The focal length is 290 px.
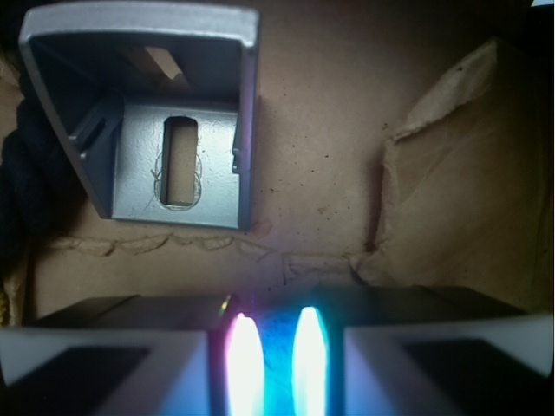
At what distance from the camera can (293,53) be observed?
0.084m

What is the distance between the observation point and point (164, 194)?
8.2 centimetres

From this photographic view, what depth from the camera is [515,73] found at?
80mm

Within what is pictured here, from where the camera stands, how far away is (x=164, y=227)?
0.086 metres

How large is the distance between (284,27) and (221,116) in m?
0.035

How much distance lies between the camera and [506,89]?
0.265ft

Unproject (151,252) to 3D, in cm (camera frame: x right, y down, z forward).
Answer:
(-3.4, 1.2, 8.7)

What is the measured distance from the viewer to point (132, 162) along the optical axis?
3.15 inches

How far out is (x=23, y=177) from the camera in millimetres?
72

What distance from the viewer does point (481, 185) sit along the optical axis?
0.270 ft

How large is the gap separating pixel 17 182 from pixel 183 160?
45 millimetres

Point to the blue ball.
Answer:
(276,359)

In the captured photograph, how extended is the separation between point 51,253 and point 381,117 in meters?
0.111

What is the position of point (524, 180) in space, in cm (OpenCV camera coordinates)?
(8.1, -1.0, 8.2)

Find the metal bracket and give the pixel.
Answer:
(166, 130)
